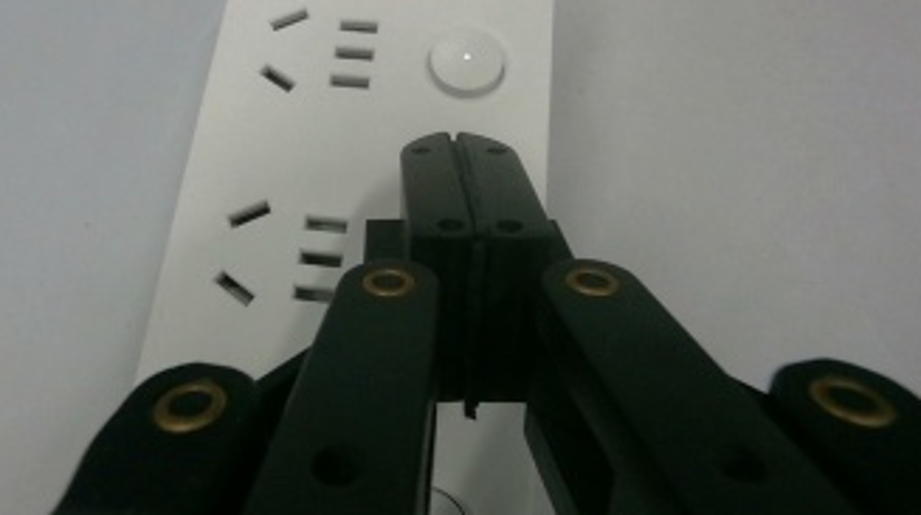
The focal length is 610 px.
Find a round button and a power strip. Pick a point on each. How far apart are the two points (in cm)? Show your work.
Round button: at (466, 57), depth ≈ 12.1 cm
Power strip: at (384, 43), depth ≈ 12.5 cm
Difference across the image ≈ 1.7 cm
Depth difference = 12.5 - 12.1 = 0.4 cm
Total distance = √(difference across the image² + depth difference²) = √(1.7² + 0.4²) = 1.7 cm
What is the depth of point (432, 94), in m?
0.121
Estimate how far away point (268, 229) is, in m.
0.113
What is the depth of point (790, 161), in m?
0.146
